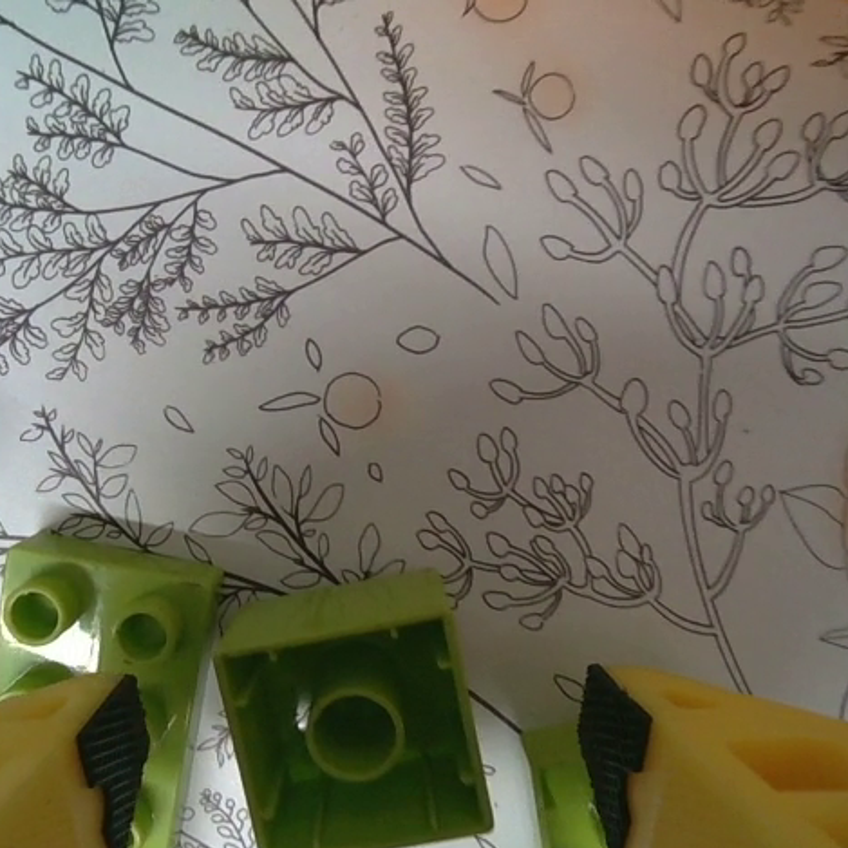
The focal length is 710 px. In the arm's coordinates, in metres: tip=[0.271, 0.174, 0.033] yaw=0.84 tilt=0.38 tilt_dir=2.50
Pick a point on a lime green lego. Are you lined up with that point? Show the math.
Lime green lego: pixel (342, 678)
Going straight down, the gripper lands at: (363, 698)
Error right in the picture ≈ -0.003 m
Error up in the picture ≈ 0.002 m
Picture right, in the arm's axes = (cos(yaw), sin(yaw)) = (cos(0.84), sin(0.84)) = (0.667, 0.745)
Picture up, in the arm's axes = (-sin(yaw), cos(yaw)) = (-0.745, 0.667)
Move = error right * picture right + error up * picture up = -0.003 * (0.667, 0.745) + 0.002 * (-0.745, 0.667) = (-0.003, -0.001) m
Target = tip + move = (0.271, 0.174) + (-0.003, -0.001) = (0.268, 0.173) m
Distance to move = sqrt((-0.003)^2 + (-0.001)^2) = 0.003 m
Lined up (within 0.02 m)? 0.003 < 0.02, so yes
